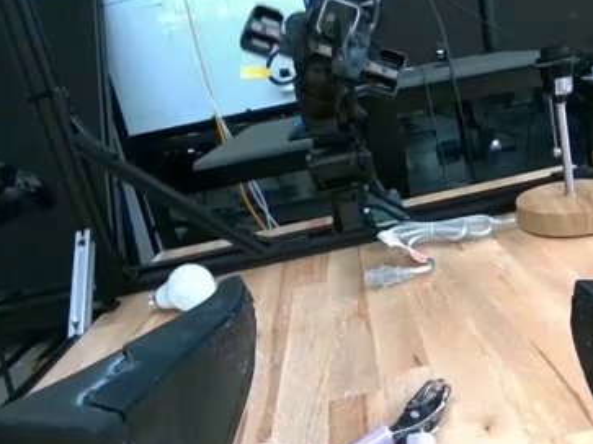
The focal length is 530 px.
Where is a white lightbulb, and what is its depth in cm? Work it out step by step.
Pixel: (188, 286)
Endpoints: (167, 308), (205, 270)
Size in pixels = √((205 − 167)² + (308 − 270)²) = 54 px
Actual size ≈ 6.7 cm
Depth = focal length × actual size ÷ size in pixels = 530 × 6.7 ÷ 54 = 65.8 cm
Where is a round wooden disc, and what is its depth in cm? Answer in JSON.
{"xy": [556, 216], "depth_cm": 64.6}
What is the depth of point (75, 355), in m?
0.604
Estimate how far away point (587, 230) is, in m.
0.637
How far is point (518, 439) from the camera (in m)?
0.342
